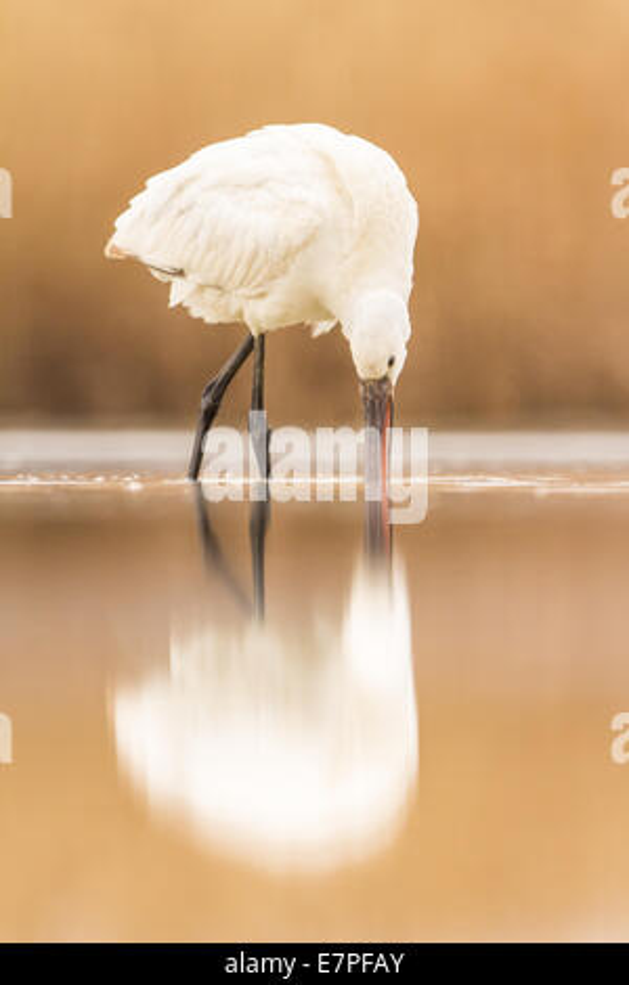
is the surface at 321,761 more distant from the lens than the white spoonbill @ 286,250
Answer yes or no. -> no
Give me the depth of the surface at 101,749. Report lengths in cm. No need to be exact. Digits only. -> 150
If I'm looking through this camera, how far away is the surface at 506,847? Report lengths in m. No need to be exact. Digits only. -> 1.40
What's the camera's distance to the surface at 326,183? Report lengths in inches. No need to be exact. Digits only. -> 112
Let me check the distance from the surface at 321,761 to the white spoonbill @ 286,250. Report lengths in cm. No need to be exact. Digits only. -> 146
